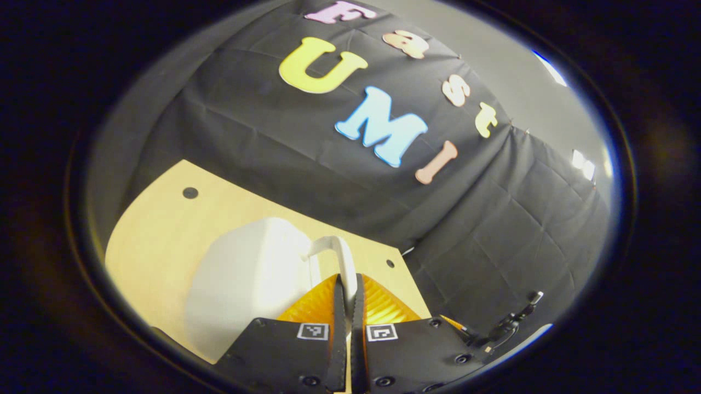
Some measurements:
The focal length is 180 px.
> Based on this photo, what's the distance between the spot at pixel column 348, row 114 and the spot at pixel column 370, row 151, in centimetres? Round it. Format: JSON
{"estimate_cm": 25}
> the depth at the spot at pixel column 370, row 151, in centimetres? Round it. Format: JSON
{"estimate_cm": 88}
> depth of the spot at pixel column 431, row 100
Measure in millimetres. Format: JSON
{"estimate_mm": 784}
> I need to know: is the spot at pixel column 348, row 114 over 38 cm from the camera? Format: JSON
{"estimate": true}
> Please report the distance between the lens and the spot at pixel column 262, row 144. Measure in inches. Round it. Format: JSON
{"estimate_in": 29}
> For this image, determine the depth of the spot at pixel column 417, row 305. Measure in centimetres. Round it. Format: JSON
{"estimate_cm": 75}
